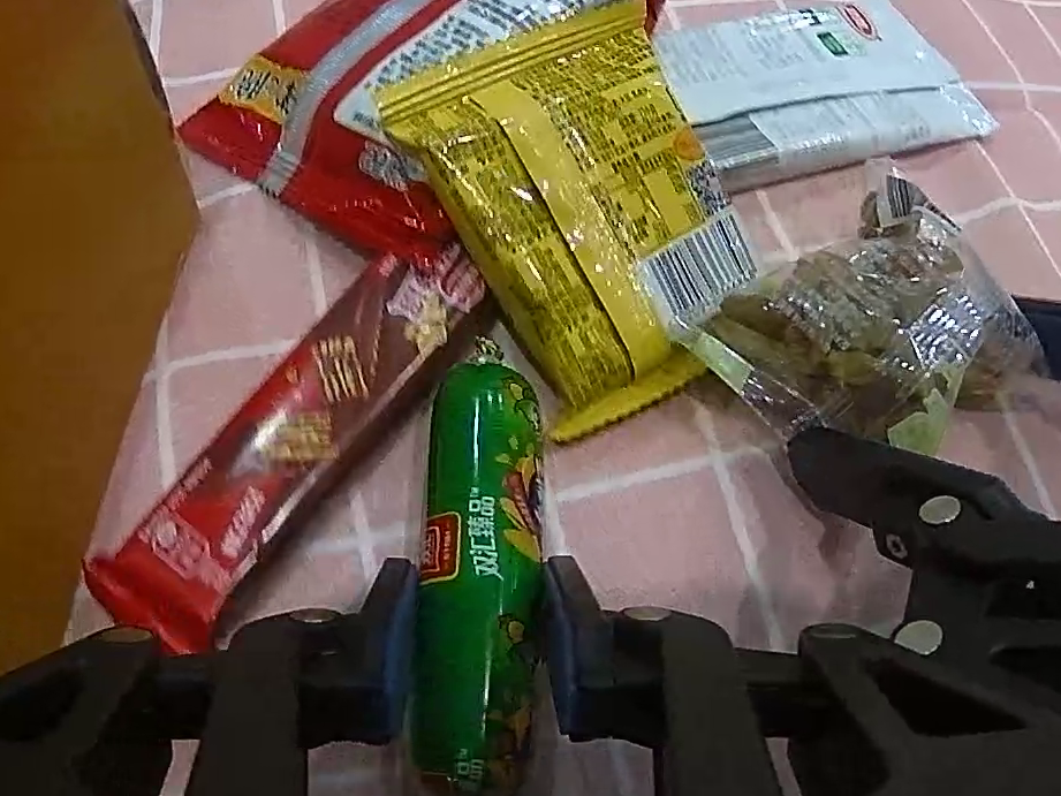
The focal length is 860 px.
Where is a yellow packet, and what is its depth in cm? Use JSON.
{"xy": [576, 186], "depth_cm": 17.6}
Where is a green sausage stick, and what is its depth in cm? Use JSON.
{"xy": [480, 560], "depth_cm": 14.2}
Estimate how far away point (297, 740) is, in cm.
7.5
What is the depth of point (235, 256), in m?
0.20
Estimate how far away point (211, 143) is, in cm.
21.1
